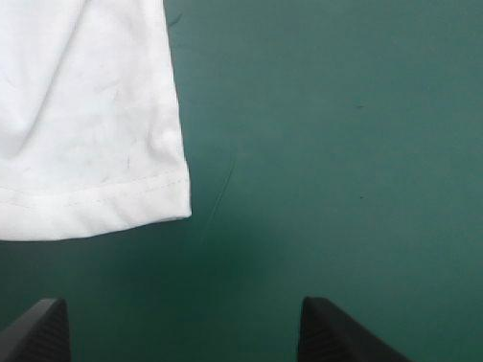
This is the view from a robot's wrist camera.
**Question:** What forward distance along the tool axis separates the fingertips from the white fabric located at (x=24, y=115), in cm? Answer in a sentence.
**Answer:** The fingertips would come level with the white fabric located at (x=24, y=115) after a forward move of 9.7 centimetres.

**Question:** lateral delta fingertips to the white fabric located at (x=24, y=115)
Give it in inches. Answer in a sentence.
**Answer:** To line the gripper up with the white fabric located at (x=24, y=115), it needs to move 2.6 inches left.

